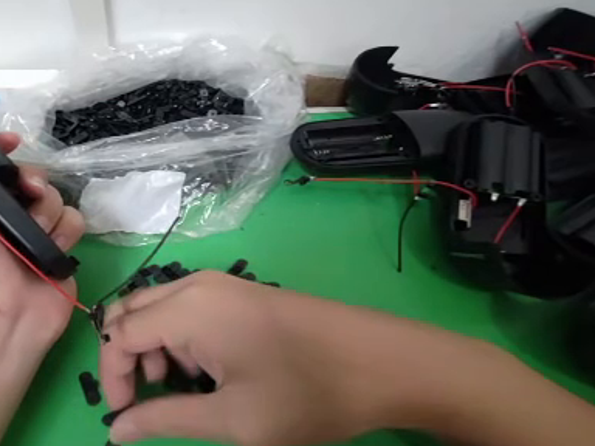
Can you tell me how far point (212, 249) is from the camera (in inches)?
12.52

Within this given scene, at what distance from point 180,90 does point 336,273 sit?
0.680 ft

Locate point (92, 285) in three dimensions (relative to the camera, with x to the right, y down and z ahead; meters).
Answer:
(-0.119, 0.053, 0.283)

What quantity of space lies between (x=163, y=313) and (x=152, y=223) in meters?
0.126

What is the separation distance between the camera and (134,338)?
20.2 cm

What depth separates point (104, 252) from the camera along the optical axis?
0.294 metres

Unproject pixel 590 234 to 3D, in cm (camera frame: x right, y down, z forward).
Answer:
(14.9, 0.4, 35.0)

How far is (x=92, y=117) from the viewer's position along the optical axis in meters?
0.329

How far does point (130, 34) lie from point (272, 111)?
13.5 cm

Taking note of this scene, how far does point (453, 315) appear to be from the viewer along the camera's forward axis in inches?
12.95

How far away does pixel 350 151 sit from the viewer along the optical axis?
14.23 inches

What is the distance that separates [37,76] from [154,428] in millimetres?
296

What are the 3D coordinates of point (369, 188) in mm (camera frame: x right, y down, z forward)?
(45, -33, 376)

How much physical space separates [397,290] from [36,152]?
234mm

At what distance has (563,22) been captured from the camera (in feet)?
1.363

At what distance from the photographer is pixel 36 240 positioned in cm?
17.6

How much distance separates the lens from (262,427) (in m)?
0.191
